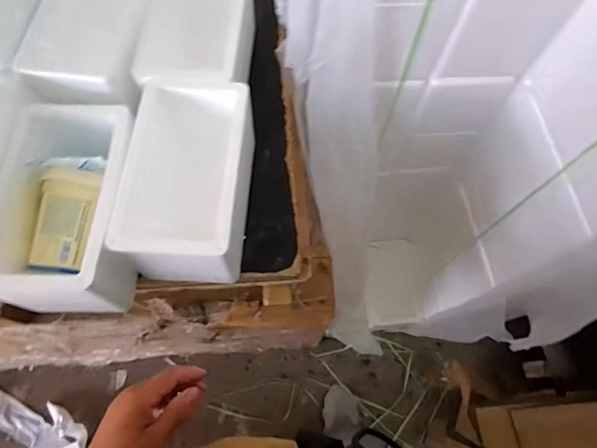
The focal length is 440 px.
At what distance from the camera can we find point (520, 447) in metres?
1.123

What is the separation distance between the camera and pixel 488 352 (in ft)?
4.396

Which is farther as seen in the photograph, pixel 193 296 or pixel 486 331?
pixel 486 331

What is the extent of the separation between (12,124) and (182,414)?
17.02 inches

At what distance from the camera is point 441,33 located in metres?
0.583

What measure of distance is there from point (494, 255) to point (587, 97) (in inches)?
14.32

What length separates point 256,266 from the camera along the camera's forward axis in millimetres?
677

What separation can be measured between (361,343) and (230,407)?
0.446 metres

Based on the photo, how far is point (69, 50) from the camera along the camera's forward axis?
67.2 cm

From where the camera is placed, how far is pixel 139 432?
425 millimetres

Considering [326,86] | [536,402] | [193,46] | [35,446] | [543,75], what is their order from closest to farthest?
1. [326,86]
2. [543,75]
3. [193,46]
4. [536,402]
5. [35,446]

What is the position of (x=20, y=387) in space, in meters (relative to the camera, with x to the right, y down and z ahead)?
(-0.816, 0.473, 1.333)

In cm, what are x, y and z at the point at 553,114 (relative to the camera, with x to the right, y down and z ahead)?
(37.0, -16.0, 62.7)

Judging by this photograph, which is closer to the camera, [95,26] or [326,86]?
[326,86]

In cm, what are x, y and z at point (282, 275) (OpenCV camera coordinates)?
(-2.5, 7.8, 68.7)

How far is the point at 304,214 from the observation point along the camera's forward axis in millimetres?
740

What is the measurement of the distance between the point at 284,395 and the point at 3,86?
3.598 feet

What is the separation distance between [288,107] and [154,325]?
1.488 ft

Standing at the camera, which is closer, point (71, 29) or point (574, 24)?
point (574, 24)

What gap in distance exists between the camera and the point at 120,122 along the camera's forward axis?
22.72 inches

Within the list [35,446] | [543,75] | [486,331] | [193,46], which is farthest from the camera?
[35,446]

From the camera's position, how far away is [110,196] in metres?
0.540

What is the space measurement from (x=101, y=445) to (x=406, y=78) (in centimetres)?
60.3
